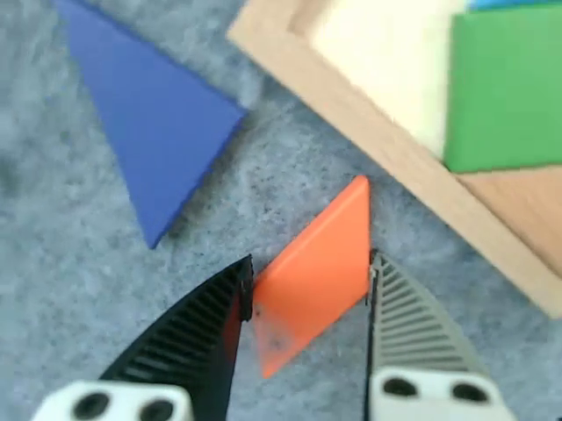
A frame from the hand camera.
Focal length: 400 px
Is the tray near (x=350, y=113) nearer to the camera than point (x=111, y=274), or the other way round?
That would be the tray near (x=350, y=113).

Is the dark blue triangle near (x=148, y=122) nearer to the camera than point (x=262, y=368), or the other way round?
That would be the dark blue triangle near (x=148, y=122).

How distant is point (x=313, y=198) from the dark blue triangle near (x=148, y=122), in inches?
It's about 1.8 in.

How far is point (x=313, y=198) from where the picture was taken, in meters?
It's about 0.110 m away.

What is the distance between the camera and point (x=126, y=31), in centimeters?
Estimated at 8.8 cm.

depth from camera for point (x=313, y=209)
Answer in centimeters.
Close to 11.2 cm.

